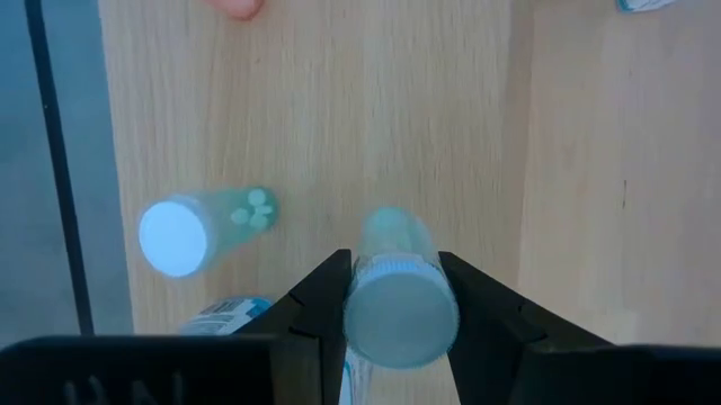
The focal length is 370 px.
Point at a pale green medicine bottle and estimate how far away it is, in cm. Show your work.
Location: (393, 280)
Opposite edges: (352, 279), (457, 302)
Apparent size = √((457 - 352)² + (302 - 279)²) = 107 px
Actual size ≈ 2.3 cm
Depth = focal length × actual size / apparent size = 370 × 2.3 / 107 = 8.0 cm
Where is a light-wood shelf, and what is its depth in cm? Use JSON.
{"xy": [337, 113], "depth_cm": 16.5}
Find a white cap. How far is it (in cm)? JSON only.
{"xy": [401, 321], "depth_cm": 7.8}
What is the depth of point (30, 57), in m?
1.42
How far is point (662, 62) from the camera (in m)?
0.26
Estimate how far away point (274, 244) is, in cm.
18.2
